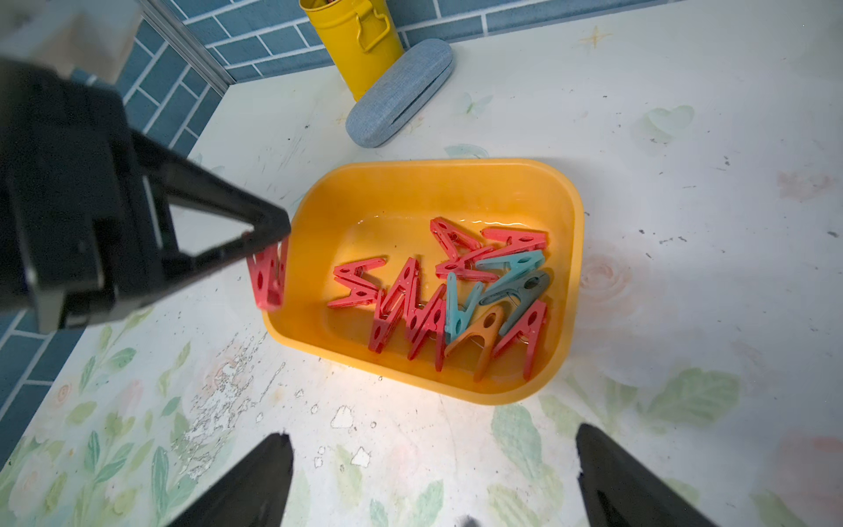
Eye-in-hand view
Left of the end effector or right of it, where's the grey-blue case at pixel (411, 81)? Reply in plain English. I'd say left.
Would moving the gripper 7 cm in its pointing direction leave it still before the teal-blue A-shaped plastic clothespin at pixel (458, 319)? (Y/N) Y
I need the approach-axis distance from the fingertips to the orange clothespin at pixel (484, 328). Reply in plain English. Around 13.3 cm to go.
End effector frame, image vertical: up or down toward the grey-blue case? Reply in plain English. It has to go up to point at the grey-blue case.
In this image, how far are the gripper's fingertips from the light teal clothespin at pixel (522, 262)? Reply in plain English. The fingertips are 19.3 cm from the light teal clothespin at pixel (522, 262).
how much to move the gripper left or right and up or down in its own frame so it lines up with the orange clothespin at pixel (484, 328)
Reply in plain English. The alignment correction needed for the orange clothespin at pixel (484, 328) in the gripper's own frame is 4.6 cm to the right and 5.6 cm down.
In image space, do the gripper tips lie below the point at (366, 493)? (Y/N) N.
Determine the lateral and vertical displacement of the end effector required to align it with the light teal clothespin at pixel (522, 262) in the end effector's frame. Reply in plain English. Aligning the claw with the light teal clothespin at pixel (522, 262) in the gripper frame takes 8.3 cm to the right and 2.0 cm down.
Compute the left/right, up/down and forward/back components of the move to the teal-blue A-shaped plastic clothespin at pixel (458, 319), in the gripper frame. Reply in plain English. The fingertips will meet the teal-blue A-shaped plastic clothespin at pixel (458, 319) after a gripper-frame move of 2.6 cm to the right, 5.6 cm down and 14.4 cm forward.
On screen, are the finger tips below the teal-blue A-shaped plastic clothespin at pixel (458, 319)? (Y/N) Y.
